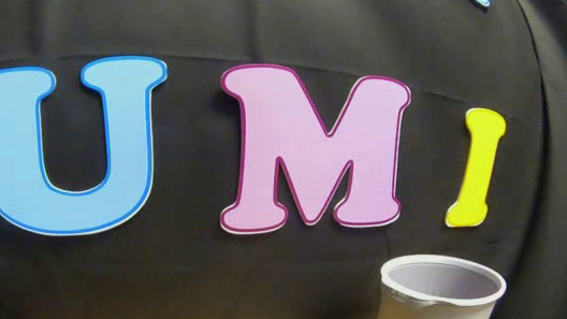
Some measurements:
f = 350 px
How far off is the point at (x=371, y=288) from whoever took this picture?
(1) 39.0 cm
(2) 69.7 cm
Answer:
2
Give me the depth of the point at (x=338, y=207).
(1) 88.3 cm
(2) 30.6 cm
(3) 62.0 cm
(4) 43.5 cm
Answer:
3
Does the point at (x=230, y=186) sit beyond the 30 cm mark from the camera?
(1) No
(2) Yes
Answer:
2
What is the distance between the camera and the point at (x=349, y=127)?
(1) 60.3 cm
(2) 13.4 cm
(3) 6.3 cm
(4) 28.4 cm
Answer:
1
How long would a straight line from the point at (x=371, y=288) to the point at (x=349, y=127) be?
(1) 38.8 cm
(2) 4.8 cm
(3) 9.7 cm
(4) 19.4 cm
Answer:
1
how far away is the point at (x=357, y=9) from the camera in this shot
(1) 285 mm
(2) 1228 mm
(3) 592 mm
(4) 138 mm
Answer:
3
